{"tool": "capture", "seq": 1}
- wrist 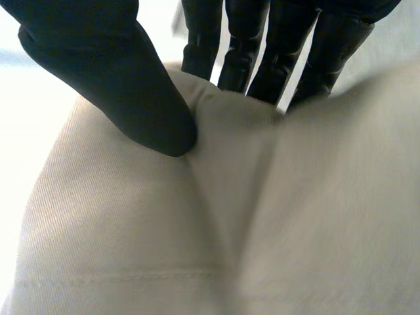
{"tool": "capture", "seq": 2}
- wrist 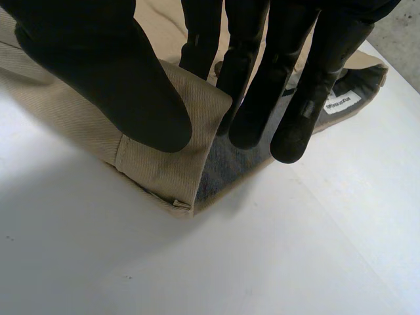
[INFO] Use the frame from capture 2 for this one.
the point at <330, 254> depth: 17 cm
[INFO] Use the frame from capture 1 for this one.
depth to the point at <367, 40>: 54 cm
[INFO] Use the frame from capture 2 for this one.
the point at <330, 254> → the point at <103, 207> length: 15 cm
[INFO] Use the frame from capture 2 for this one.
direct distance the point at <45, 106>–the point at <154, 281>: 10 cm
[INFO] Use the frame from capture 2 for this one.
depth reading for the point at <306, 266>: 16 cm
